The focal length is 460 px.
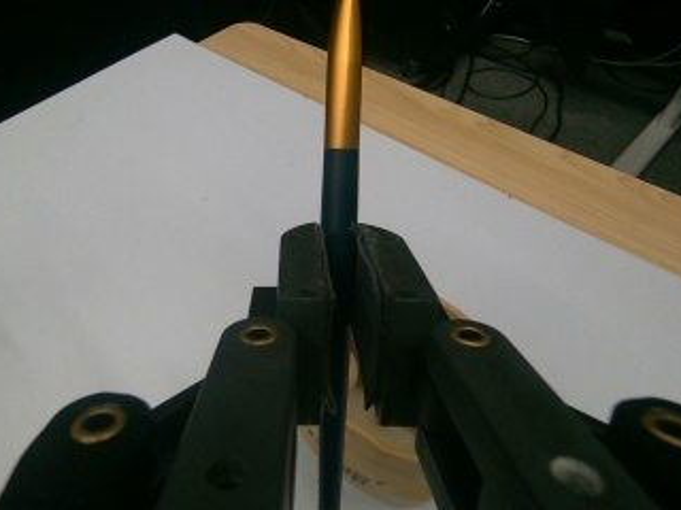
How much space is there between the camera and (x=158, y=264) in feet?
0.99

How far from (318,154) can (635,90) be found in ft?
5.42

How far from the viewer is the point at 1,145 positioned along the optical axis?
1.254 feet

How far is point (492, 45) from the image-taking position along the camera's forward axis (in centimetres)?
179.2

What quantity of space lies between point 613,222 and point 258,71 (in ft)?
1.16

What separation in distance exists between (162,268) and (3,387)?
0.372 ft

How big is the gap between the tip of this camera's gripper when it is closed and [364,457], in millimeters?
91

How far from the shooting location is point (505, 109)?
5.108 feet

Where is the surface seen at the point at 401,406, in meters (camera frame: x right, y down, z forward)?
(0.010, 0.026, 0.080)

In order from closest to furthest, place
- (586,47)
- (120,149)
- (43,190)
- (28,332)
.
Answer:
1. (28,332)
2. (43,190)
3. (120,149)
4. (586,47)

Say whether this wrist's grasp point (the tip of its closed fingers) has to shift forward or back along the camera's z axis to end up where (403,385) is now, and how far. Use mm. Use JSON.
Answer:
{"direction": "back", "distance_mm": 33}

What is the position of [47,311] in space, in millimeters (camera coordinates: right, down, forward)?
(-187, 36, 280)

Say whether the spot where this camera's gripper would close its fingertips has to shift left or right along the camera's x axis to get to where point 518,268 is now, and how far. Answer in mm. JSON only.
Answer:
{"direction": "right", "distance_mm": 112}

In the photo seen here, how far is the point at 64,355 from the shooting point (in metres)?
0.26

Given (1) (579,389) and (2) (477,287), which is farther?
(2) (477,287)

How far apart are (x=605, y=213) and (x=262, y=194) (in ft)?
0.83

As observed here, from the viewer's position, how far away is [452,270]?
0.30 m

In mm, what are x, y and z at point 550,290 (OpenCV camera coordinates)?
(127, 21, 292)

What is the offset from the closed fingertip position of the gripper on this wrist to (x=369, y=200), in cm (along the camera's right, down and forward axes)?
(2.1, -4.6, 22.6)

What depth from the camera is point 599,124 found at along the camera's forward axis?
4.937 feet

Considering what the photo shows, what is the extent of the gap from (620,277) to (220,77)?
371mm

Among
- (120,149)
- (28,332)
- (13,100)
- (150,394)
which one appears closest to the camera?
(150,394)

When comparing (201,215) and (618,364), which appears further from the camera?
(201,215)

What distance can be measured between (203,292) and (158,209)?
0.09 meters

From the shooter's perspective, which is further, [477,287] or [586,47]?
[586,47]

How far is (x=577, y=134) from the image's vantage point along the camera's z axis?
147.4cm

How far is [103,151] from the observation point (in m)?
0.37
